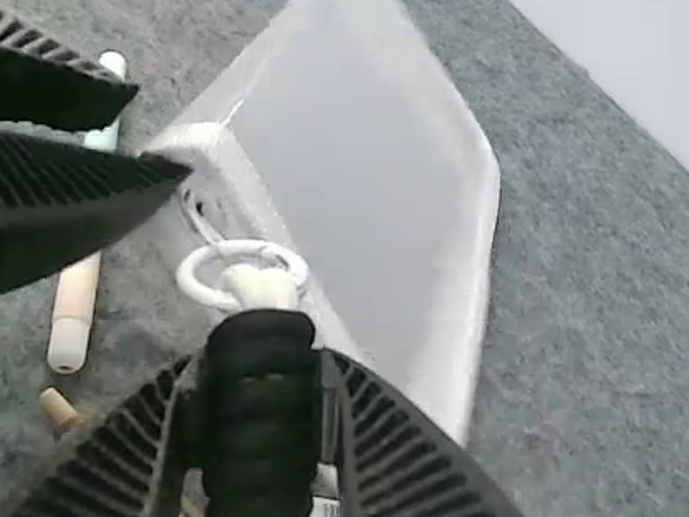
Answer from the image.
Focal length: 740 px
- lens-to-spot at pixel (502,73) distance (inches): 18.1
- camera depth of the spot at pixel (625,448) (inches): 13.4
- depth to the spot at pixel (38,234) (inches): 4.7
